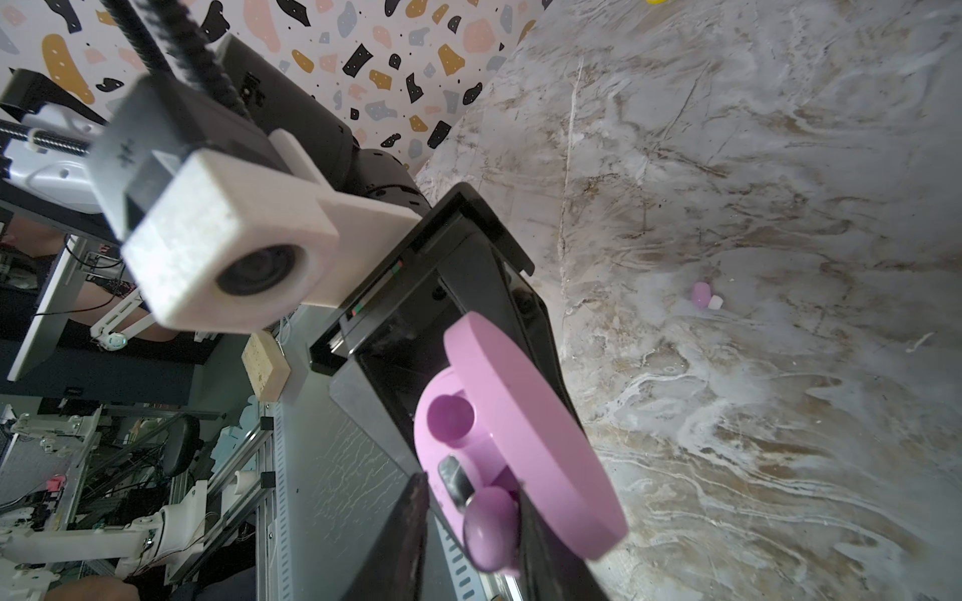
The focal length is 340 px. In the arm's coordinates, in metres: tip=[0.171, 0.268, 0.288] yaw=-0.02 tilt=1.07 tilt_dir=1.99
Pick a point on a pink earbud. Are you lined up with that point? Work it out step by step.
Pink earbud: pixel (492, 524)
Where the gripper would land if it went straight down: (475, 489)
Error right in the picture ≈ 0.005 m
Error up in the picture ≈ -0.008 m
Picture right, in the arm's axes = (cos(yaw), sin(yaw)) = (cos(-0.02), sin(-0.02)) = (1.000, -0.020)
Picture up, in the arm's axes = (-sin(yaw), cos(yaw)) = (0.020, 1.000)
Move = error right × picture right + error up × picture up = 0.005 × (1.000, -0.020) + (-0.008) × (0.020, 1.000) = (0.005, -0.008) m
Goal = tip + move = (0.171, 0.268) + (0.005, -0.008) = (0.176, 0.260) m
Length of the move = √(0.005² + (-0.008)²) = 0.009 m
Lined up (within 0.02 m)? 0.009 < 0.02, so yes
